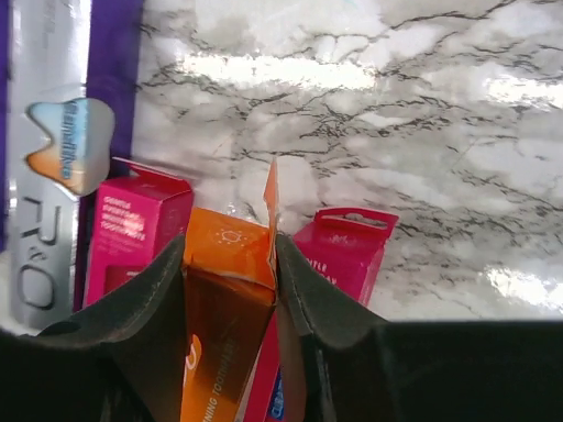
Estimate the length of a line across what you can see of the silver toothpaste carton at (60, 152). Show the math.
Physical size ≈ 5.9 cm
Edge pixels: (11, 150), (127, 155)
Apparent size = √((127 - 11)² + (155 - 150)²) = 116 px
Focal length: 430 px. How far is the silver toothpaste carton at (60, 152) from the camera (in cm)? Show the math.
Distance = focal length × physical size / apparent size = 430 × 5.9 / 116 = 21.9 cm
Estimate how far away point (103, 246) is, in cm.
22.0
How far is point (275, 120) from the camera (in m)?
0.21
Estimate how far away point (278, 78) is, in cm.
21.0
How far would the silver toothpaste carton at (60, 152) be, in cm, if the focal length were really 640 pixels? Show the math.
Distance = focal length × physical size / apparent size = 640 × 5.9 / 116 = 32.6 cm
